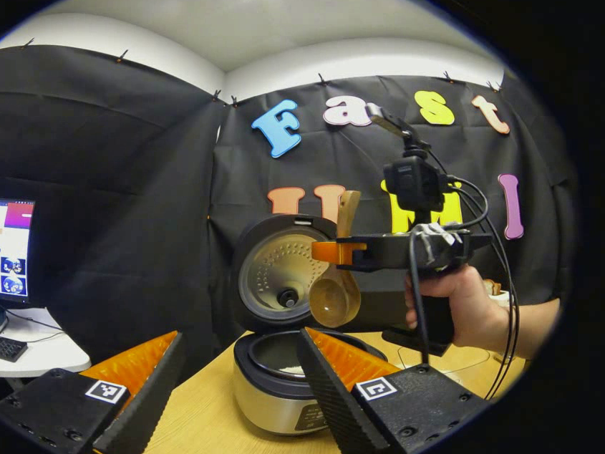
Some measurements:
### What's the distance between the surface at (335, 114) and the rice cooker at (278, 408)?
Approx. 113.9 centimetres.

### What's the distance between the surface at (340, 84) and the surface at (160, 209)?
Approx. 111.1 centimetres.

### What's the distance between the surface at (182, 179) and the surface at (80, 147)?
Approx. 48.0 centimetres.

